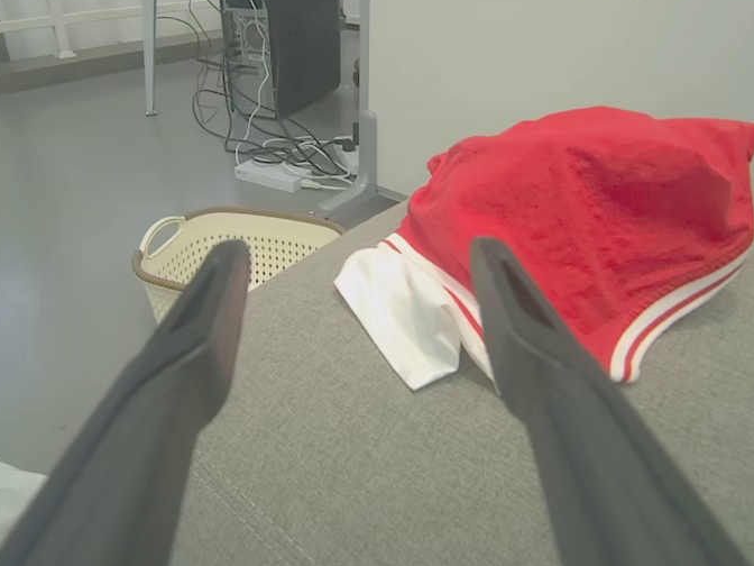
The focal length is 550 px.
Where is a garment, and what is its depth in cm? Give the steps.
Position in the image: (610, 189)
Opposite edges: (359, 252), (752, 239)
Size in the image = sqrt((752 - 359)**2 + (252 - 239)**2) = 393 px
True size ~ 21.6 cm
Distance from the camera = focal length * true size / size in the image = 550 * 21.6 / 393 = 30.2 cm
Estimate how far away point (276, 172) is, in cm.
133.6
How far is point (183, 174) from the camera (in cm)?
131.9
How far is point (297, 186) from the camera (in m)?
1.302
